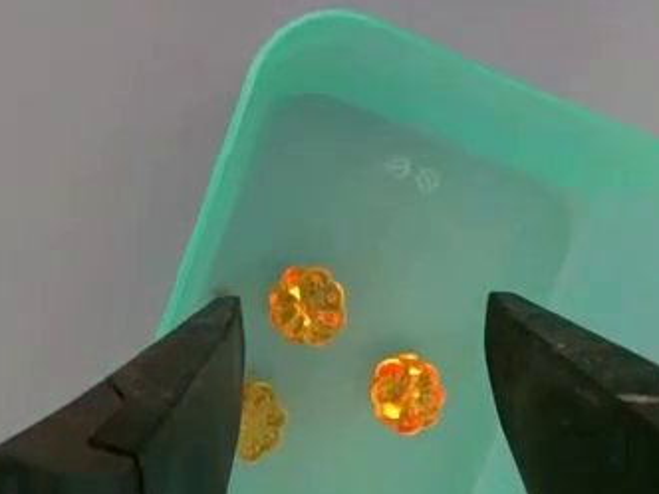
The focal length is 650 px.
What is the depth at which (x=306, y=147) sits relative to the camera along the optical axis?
0.194m

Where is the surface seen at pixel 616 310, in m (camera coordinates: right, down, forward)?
(0.085, 0.019, 0.196)

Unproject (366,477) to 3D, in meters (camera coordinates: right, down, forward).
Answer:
(0.011, 0.073, 0.208)

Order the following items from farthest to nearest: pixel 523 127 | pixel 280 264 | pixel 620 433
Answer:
pixel 280 264, pixel 523 127, pixel 620 433

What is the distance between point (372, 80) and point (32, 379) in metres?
0.131

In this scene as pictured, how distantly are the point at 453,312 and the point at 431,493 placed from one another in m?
0.060

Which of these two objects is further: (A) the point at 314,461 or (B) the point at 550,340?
(A) the point at 314,461

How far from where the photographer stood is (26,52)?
0.178m

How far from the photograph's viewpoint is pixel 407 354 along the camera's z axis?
206 millimetres

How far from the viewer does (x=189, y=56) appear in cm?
18.6

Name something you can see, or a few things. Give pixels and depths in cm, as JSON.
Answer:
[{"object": "teal bin", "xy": [602, 227], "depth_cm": 20.6}]

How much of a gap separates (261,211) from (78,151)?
56 mm

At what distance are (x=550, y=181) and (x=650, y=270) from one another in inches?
1.59

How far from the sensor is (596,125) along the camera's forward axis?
0.144 meters

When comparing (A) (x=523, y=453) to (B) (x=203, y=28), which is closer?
(A) (x=523, y=453)

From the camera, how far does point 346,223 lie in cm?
19.8

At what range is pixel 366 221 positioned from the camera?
0.199 meters

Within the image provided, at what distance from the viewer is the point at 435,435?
8.31 inches
